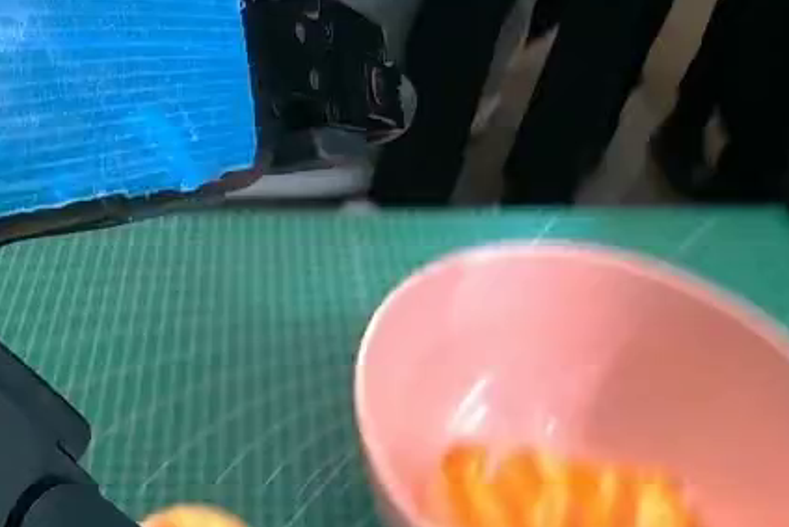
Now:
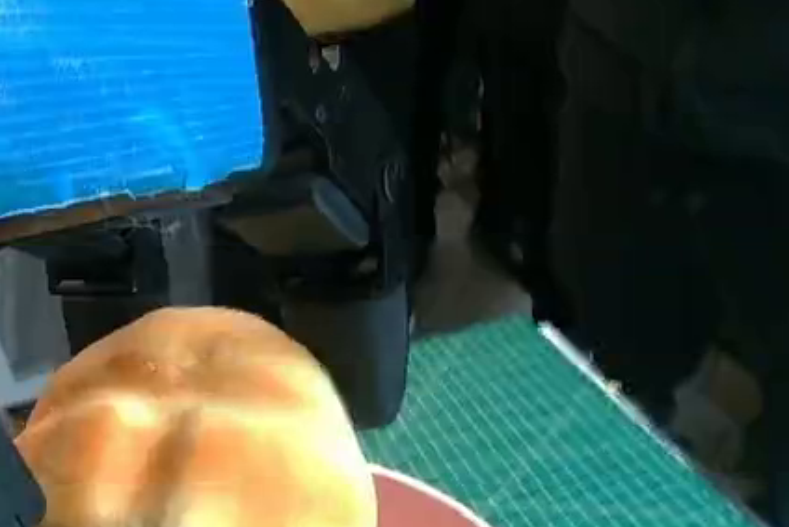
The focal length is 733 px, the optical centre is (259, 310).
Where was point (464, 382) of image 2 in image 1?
[713, 253]
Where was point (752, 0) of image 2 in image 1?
out of view
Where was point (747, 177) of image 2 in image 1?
out of view
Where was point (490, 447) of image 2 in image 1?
hidden
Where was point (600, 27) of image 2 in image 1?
out of view
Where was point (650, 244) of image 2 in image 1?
out of view
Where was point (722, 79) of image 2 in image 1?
out of view
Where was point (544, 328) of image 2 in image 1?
out of view
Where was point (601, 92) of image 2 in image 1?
out of view
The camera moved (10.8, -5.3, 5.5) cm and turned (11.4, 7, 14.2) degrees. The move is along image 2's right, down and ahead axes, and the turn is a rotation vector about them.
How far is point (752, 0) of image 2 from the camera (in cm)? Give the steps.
Match in image 1: out of view, so can't triangulate
Estimated depth ≈ 41.5 cm
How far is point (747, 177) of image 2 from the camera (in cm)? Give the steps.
Match in image 1: out of view, so can't triangulate
Estimated depth ≈ 47.8 cm
